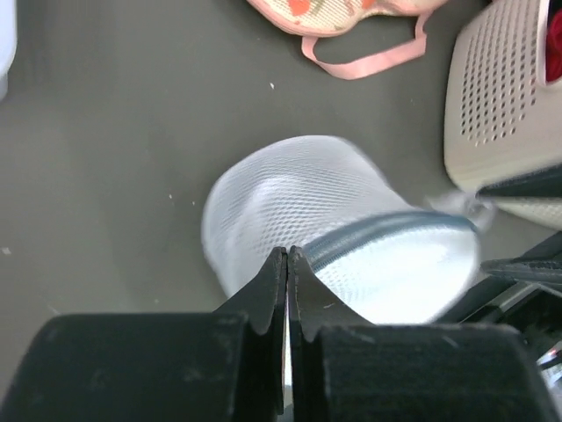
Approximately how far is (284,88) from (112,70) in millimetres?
165

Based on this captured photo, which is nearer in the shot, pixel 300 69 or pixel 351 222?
pixel 351 222

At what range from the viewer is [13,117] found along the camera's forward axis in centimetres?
27.6

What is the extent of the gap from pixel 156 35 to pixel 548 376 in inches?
24.16

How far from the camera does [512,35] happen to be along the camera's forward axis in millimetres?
349

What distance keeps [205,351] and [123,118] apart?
321mm

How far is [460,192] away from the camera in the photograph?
43.2 centimetres

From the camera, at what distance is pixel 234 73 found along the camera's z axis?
34.7cm

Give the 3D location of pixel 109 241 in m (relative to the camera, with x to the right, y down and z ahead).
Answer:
(-0.150, 0.025, 0.291)

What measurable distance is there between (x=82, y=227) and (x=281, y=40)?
0.890 feet

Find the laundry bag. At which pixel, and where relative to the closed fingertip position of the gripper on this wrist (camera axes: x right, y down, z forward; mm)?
[307, 212], offset (11, -19, 29)

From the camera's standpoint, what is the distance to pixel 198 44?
33.7 cm

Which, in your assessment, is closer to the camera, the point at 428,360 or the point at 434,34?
the point at 428,360

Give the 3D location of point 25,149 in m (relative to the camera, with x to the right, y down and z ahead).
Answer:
(-0.212, -0.051, 0.277)

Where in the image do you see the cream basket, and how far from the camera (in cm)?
(500, 98), 35.0 cm

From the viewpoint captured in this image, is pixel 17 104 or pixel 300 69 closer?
pixel 17 104

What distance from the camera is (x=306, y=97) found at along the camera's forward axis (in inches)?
14.64

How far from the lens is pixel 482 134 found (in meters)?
0.37

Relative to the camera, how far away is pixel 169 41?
0.33m
